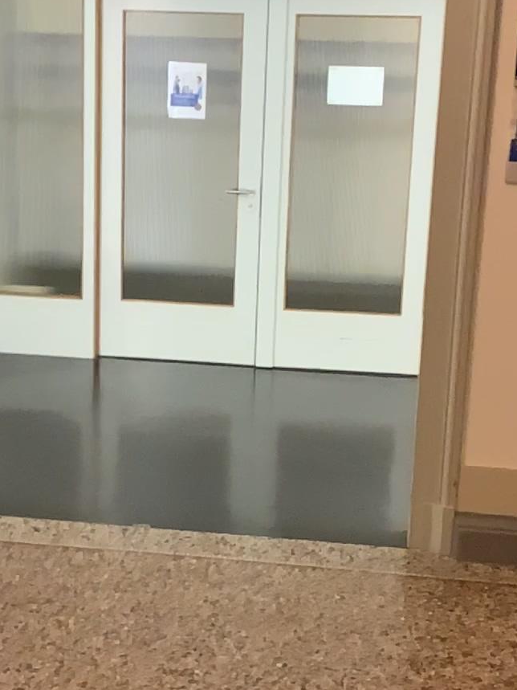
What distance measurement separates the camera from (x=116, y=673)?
133 inches

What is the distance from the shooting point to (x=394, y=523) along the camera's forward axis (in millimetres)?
4617

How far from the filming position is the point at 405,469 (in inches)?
179

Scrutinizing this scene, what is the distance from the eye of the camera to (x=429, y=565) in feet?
13.9

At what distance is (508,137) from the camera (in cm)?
410

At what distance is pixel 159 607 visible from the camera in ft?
12.6

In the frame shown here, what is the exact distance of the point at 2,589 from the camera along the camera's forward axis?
391cm
